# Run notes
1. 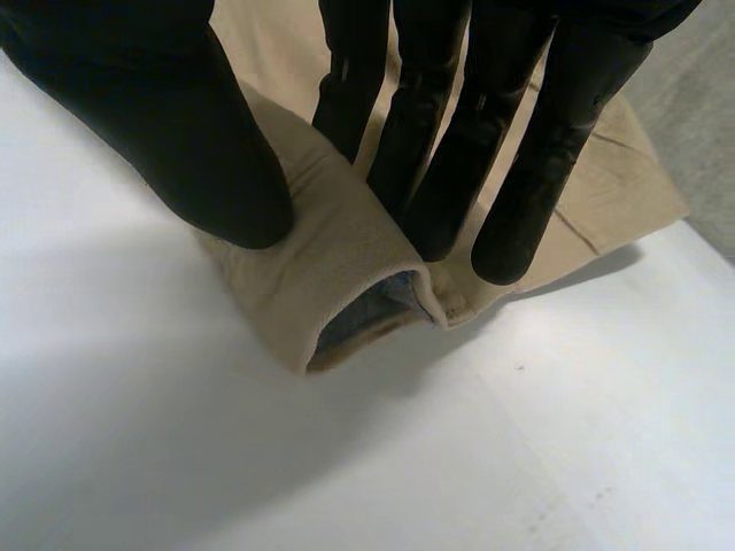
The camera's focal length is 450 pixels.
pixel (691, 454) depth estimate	20.1 cm.
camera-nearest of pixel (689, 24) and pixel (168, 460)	Pixel (168, 460).
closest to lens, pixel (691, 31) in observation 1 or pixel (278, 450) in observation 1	Pixel (278, 450) in observation 1.
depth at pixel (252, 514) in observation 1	9.6 cm.
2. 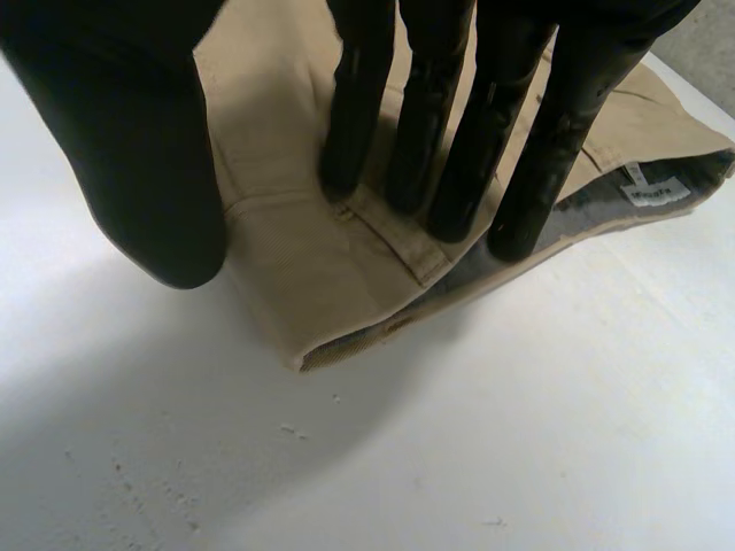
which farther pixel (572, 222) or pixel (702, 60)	Pixel (702, 60).
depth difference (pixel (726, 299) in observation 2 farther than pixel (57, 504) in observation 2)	17.0 cm.
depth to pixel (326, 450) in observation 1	11.5 cm.
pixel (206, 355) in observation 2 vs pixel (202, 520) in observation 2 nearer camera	Pixel (202, 520) in observation 2.
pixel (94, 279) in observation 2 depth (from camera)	12.2 cm.
